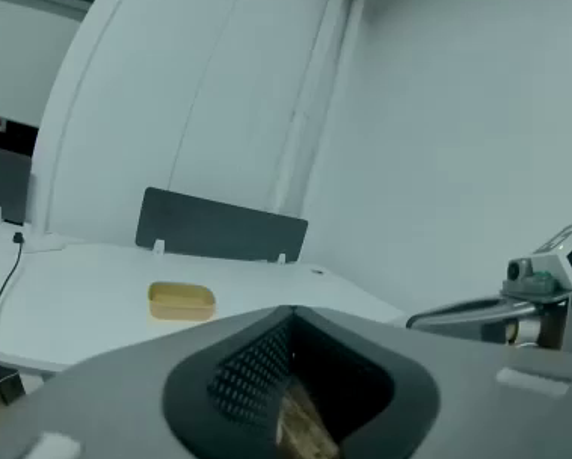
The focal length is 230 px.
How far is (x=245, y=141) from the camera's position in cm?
104.0

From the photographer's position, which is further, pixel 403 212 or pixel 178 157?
pixel 403 212

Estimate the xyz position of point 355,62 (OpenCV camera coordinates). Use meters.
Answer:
(0.466, -1.100, 1.229)

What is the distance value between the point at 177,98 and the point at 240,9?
0.584 m

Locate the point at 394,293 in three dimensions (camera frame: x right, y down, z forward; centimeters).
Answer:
(51.2, 31.7, 102.6)

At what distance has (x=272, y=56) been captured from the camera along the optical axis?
0.979m

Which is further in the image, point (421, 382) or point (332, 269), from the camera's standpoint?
point (332, 269)

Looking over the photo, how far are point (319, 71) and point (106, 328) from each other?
1.419 meters

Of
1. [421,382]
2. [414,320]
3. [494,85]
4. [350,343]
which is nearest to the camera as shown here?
[421,382]

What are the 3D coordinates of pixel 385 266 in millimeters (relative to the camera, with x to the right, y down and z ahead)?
(487, 191, 1075)

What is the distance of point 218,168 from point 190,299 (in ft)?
2.019

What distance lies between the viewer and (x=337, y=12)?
1041mm

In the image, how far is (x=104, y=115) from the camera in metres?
0.673

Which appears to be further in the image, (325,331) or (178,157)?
(178,157)

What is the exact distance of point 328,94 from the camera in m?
1.228

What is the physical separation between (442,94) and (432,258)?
814 millimetres

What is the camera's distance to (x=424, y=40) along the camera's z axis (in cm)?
91.3

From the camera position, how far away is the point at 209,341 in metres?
0.070

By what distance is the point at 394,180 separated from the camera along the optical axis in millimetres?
1063

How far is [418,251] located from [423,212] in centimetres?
18.2

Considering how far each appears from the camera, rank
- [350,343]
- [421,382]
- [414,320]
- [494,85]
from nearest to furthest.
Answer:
1. [421,382]
2. [350,343]
3. [414,320]
4. [494,85]

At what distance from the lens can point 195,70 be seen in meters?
0.807

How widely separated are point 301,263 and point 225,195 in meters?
0.575
